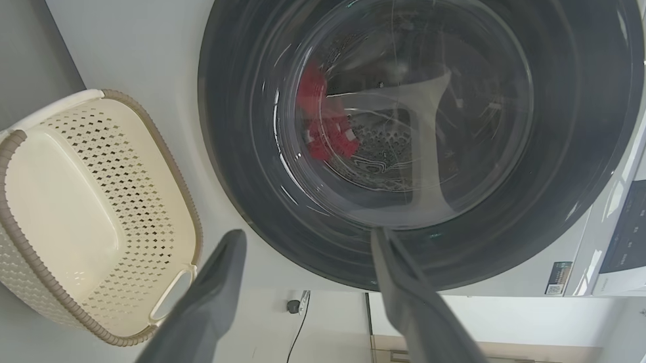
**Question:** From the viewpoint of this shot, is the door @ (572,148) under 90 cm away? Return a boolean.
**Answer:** true

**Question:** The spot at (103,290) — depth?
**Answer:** 39.1 cm

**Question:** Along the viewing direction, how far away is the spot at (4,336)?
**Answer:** 35.8 cm

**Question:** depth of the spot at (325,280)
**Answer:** 52.1 cm

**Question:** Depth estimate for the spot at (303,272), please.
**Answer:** 54.0 cm

